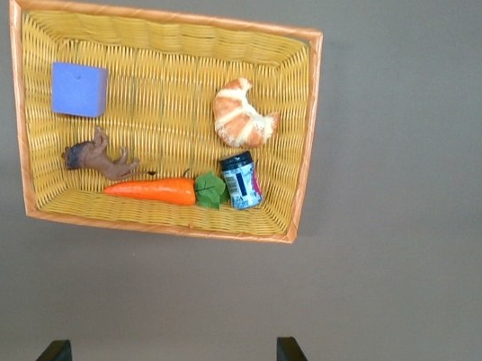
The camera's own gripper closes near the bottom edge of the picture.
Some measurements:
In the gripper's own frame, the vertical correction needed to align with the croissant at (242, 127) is 145 millimeters up.
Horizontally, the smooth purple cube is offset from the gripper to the left.
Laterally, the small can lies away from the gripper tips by 69 millimeters to the right.
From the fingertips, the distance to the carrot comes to 365 millimeters.
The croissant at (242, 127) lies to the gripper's right.
